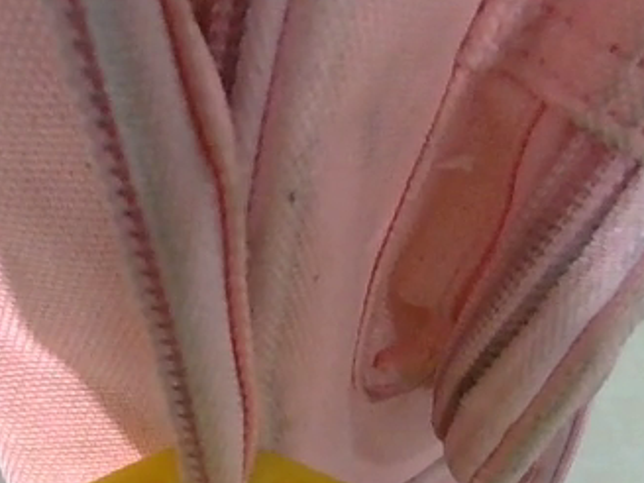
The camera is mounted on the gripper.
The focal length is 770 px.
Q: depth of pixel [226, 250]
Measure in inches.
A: 2.9 in
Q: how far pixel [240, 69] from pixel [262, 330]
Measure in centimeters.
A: 3.5 cm
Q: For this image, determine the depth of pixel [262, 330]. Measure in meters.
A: 0.097 m
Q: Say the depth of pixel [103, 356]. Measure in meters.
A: 0.089 m
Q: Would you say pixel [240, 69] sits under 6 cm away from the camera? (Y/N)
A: N
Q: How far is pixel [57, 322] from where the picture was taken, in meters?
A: 0.088 m
